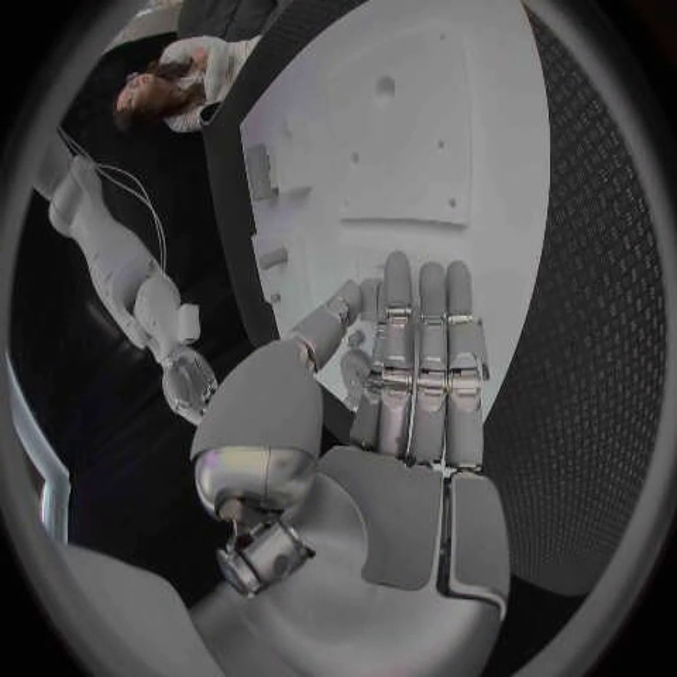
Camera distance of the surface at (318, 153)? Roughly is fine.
~15 cm

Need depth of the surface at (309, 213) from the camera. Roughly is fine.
~19 cm

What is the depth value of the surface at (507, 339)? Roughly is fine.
~11 cm

